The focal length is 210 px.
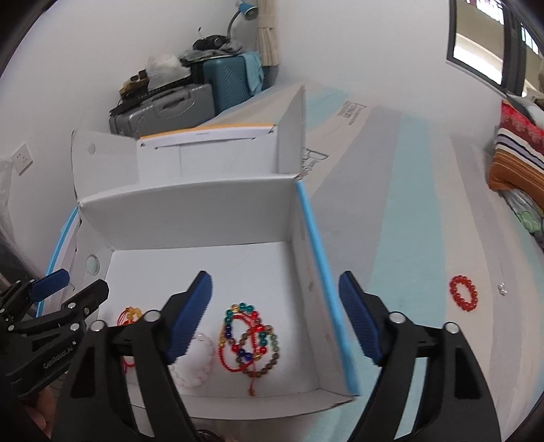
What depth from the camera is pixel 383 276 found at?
0.281 m

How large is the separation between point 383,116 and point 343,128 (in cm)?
30.6

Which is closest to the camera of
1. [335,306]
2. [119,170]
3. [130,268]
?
[335,306]

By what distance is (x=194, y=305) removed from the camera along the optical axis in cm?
8.6

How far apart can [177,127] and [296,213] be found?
0.723m

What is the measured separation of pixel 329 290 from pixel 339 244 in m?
0.183

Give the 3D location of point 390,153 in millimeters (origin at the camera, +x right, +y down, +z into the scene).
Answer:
(368, -224, 590)

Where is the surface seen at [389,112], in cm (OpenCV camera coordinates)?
(56.1, -54.8, 84.3)

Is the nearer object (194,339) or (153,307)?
(194,339)

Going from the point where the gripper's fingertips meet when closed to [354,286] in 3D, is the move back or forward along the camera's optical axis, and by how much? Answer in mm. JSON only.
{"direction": "back", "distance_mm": 37}

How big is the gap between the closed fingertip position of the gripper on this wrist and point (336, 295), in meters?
0.052

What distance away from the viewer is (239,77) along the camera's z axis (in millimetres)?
862

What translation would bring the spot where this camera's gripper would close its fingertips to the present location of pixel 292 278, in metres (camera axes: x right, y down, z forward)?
(0.019, 0.042, 0.151)

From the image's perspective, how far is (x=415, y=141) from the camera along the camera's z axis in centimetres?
67.2

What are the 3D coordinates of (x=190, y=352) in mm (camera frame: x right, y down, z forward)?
(-107, 160, 204)

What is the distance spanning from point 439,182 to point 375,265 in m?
0.442

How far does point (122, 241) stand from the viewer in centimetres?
28.0

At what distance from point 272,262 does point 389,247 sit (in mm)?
200

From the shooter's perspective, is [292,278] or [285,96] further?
[285,96]

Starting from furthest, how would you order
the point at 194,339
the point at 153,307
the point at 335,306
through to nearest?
the point at 153,307
the point at 194,339
the point at 335,306

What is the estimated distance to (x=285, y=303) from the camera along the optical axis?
10.07 inches

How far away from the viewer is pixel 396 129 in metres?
0.731

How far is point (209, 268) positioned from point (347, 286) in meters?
0.235

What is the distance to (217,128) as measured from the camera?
1.386ft

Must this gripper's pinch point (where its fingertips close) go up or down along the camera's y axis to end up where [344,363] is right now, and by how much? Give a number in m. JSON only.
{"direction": "down", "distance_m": 0.061}

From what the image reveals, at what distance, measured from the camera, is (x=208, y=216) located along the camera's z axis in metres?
0.267

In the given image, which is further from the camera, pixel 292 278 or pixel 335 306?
pixel 292 278
